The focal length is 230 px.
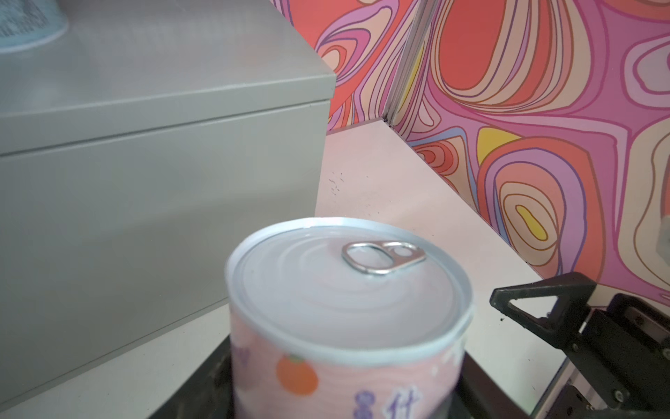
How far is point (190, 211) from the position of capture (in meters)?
0.214

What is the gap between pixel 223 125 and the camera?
0.569 ft

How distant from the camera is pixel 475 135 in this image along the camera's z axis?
2.039 feet

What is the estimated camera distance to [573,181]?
483mm

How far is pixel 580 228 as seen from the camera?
0.497 metres

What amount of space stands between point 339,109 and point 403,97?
0.233 meters

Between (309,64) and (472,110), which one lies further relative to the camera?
(472,110)

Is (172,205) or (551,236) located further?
(551,236)

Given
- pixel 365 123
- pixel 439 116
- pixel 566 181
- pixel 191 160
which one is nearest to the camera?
pixel 191 160

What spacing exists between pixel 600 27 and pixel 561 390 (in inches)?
23.00

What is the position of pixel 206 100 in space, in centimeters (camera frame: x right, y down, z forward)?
(-8.7, -6.5, 15.5)

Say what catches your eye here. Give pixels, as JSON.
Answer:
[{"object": "pink can", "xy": [344, 318]}]

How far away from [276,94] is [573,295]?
288 mm

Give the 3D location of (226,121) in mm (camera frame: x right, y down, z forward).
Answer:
(-81, -57, 172)

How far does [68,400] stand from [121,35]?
428 mm

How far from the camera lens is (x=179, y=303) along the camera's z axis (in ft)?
1.061

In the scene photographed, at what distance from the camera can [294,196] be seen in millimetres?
281

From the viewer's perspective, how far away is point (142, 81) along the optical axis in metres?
0.144
